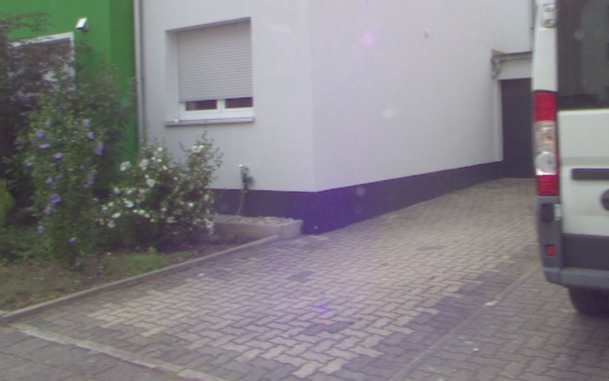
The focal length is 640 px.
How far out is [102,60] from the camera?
9.44m

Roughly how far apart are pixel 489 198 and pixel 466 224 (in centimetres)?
248

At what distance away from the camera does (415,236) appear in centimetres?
779

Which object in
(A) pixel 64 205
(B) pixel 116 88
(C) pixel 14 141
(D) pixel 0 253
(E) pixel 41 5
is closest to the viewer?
(A) pixel 64 205

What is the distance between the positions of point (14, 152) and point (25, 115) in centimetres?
107

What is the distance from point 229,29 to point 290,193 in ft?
8.08

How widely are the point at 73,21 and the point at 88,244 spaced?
4447mm

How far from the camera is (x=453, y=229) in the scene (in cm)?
803

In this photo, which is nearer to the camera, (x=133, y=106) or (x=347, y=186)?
(x=347, y=186)

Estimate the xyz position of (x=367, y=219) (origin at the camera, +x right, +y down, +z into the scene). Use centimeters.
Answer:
(90, 38, 898)

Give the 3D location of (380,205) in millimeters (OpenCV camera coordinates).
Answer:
(1113, 210, 9252)

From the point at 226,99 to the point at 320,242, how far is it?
263 centimetres

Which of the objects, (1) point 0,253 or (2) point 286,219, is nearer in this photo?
(1) point 0,253

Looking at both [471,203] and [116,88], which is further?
[471,203]

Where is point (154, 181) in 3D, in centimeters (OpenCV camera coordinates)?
(-162, -10, 708)

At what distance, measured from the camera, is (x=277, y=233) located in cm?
779

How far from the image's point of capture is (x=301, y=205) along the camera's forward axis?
8.09 meters

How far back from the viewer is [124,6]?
939 centimetres

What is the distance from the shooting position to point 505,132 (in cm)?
1324

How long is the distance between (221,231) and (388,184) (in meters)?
2.88

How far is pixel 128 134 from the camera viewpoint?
8069 millimetres

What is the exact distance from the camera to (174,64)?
9.50 m

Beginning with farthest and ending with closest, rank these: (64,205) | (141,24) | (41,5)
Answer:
(41,5) → (141,24) → (64,205)
